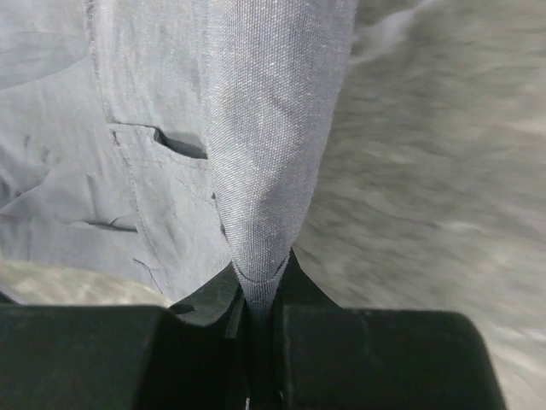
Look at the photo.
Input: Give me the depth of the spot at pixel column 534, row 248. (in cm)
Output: Maybe 16.5 centimetres.
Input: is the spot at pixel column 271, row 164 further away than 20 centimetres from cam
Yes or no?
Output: No
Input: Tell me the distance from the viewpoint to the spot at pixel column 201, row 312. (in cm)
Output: 7.0 centimetres.
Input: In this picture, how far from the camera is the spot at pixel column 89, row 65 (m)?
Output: 0.230 metres, roughly.
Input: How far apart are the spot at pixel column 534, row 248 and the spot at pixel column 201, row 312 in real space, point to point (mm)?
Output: About 171 millimetres, straight-line.
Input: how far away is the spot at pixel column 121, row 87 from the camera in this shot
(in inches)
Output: Close to 8.9 inches.
